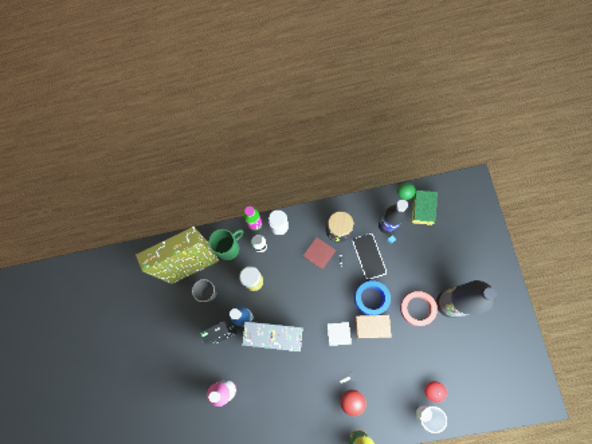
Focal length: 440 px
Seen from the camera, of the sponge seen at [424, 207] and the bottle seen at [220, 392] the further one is the sponge.
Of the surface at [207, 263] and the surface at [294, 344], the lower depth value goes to the surface at [294, 344].
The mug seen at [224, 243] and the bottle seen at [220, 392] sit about 0.51 m from each other.
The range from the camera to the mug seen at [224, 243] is 1.51 m.
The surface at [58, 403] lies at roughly 1.38 m from the camera.
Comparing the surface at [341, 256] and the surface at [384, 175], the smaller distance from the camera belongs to the surface at [341, 256].
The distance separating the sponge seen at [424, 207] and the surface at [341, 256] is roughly 0.31 m.
